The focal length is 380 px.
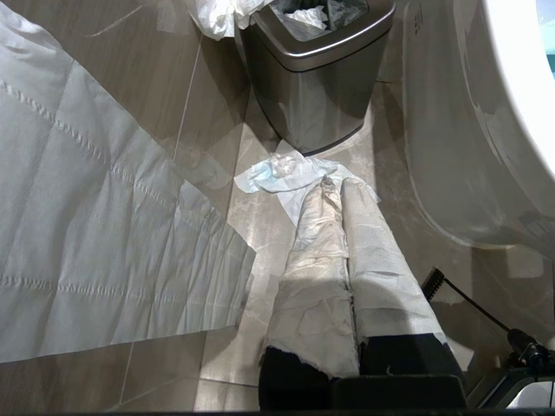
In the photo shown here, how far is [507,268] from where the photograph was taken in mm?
621

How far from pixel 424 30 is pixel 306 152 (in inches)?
11.89

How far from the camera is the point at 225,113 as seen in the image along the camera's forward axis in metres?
0.640

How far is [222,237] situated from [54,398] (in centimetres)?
17.7

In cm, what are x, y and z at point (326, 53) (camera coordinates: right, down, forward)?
(6.1, -18.8, 45.5)

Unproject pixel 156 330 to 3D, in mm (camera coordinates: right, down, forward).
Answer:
(-73, 75, 231)

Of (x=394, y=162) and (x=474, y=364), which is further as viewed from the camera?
(x=394, y=162)

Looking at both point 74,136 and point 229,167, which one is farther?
point 229,167

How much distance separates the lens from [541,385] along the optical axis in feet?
1.241

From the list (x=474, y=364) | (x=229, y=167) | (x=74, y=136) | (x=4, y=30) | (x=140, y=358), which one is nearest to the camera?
(x=4, y=30)

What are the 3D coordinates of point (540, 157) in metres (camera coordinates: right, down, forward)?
(0.207, -0.040, 0.280)

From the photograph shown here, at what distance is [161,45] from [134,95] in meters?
0.073

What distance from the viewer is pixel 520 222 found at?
36.8 cm

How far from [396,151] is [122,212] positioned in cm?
64.2

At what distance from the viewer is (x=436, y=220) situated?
2.222 ft

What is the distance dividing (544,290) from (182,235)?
0.641 m

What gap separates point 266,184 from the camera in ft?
2.359

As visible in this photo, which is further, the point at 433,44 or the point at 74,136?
the point at 433,44

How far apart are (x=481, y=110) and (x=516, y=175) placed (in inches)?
2.89

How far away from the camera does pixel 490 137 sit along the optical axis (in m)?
0.342

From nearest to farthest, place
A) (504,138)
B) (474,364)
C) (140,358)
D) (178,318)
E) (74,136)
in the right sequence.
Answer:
(74,136) → (178,318) → (504,138) → (140,358) → (474,364)

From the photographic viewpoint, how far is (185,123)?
0.480m

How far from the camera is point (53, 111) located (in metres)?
0.127
